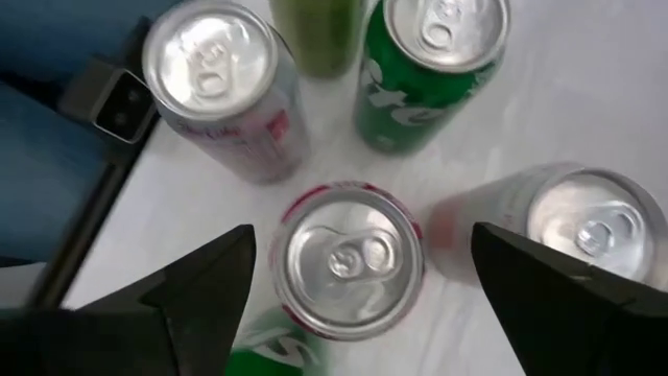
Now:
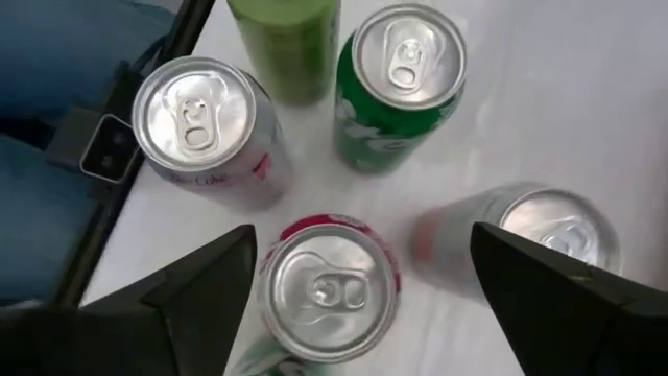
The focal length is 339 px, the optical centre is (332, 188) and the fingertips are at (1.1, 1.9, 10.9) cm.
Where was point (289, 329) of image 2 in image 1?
[304, 302]
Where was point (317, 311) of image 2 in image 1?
[336, 283]
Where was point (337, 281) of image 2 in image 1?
[358, 251]
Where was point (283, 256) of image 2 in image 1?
[300, 223]
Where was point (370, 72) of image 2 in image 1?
[401, 28]
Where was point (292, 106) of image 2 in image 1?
[314, 77]
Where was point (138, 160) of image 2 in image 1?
[151, 122]
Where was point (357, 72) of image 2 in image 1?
[388, 26]
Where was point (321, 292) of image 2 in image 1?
[341, 264]
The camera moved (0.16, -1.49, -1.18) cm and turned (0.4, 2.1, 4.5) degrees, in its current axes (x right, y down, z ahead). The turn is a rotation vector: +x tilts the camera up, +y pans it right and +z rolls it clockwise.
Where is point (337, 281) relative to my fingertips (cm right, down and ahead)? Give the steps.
In image 1: (358, 251)
Lens distortion: small
Without the rotation = (358, 251) rotated by (-0.4, -2.1, -4.5) degrees = (351, 252)
Shift in y = 252 − 281 = -29 px
Pixels from centre = 252 − 188 = 64 px
Depth = (focal length × move down − pixels from centre × move ahead) / shift = (339 × (-1.49) − 64 × (-1.18)) / (-29) = (-505.11 − (-75.52)) / (-29) = -429.59 / (-29) = 14.8 cm
Right of the camera = (x − centre x) × depth / focal length = (337 − 332) × 14.8 / 339 = 0.2 cm
Down from the camera = (y − centre y) × depth / focal length = (281 − 188) × 14.8 / 339 = 4.1 cm
From the fingertips = (right, down, depth) − fingertips = (0.2, 4.1, 14.8) − (1.1, 1.9, 10.9) = (-0.9, 2.2, 3.9) cm
Between the fingers? no
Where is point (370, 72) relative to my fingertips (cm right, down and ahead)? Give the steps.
In image 1: (401, 28)
Lens distortion: small
Without the rotation = (401, 28) rotated by (-0.4, -2.1, -4.5) degrees = (375, 27)
Shift in y = 27 − 72 = -45 px
Pixels from centre = 27 − 188 = -161 px
Depth = (focal length × move down − pixels from centre × move ahead) / shift = (339 × (-1.49) − (-161) × (-1.18)) / (-45) = (-505.11 − 189.98) / (-45) = -695.09 / (-45) = 15.4 cm
Right of the camera = (x − centre x) × depth / focal length = (370 − 332) × 15.4 / 339 = 1.7 cm
Down from the camera = (y − centre y) × depth / focal length = (72 − 188) × 15.4 / 339 = -5.3 cm
From the fingertips = (right, down, depth) − fingertips = (1.7, -5.3, 15.4) − (1.1, 1.9, 10.9) = (0.6, -7.2, 4.5) cm
Between the fingers? no
